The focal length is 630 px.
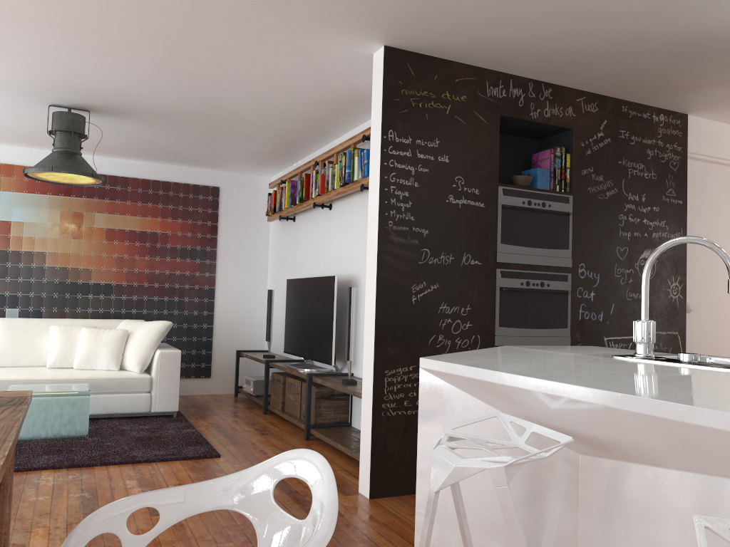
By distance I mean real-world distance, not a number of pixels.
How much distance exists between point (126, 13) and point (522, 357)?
8.69 feet

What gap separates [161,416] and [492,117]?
12.3 ft

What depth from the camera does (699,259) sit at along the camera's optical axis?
472cm

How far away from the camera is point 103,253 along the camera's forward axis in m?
6.58

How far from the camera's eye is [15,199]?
626cm

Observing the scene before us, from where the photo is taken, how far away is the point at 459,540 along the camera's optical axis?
6.56 feet

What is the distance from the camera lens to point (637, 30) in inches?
128

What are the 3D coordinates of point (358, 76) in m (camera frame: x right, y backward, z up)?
(-0.04, -4.04, 1.26)

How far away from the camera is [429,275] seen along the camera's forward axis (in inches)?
142

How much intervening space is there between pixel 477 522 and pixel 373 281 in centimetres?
176

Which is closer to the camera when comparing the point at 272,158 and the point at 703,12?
the point at 703,12

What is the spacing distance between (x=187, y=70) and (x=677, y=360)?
11.0ft

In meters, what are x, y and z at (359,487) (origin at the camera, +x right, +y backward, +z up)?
(-0.03, -3.54, -1.20)

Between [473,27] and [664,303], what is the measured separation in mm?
2414

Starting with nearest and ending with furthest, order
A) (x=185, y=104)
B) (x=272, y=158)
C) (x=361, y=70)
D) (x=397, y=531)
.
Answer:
(x=397, y=531)
(x=361, y=70)
(x=185, y=104)
(x=272, y=158)

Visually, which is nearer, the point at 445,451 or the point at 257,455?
the point at 445,451

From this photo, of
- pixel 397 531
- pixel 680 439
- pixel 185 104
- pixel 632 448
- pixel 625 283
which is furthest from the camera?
pixel 185 104

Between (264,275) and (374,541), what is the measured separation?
4810 mm

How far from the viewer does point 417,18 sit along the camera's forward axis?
10.5ft

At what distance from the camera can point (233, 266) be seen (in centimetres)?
717

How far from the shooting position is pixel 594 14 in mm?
3093

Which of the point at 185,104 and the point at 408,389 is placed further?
the point at 185,104

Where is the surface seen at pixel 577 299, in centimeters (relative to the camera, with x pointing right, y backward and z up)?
(137, -408, -17)
